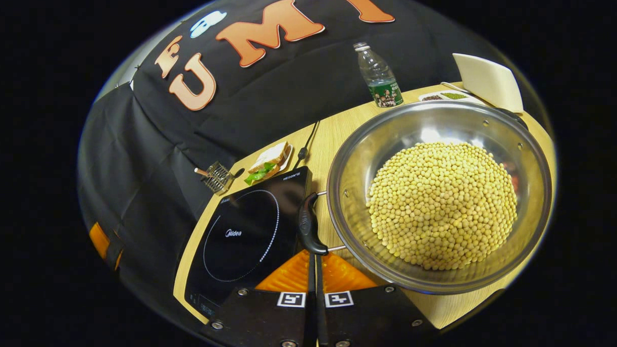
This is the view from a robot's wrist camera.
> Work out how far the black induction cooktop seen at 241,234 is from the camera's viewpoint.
0.213 meters
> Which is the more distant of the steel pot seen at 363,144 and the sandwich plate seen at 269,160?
the sandwich plate
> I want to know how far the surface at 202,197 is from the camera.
0.799 meters
